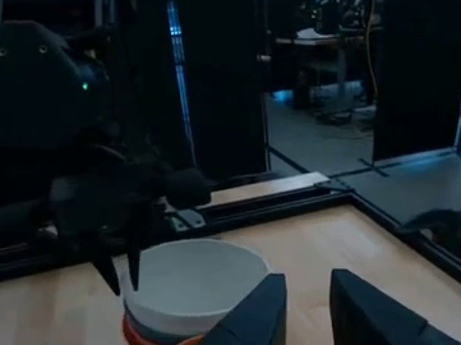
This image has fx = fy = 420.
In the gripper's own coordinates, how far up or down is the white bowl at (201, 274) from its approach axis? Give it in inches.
Shift 6.7 in down.
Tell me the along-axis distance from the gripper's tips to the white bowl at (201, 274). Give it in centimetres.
Estimated 31.4 cm.
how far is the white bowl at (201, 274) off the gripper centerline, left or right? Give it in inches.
My estimate is 3.3 in left.
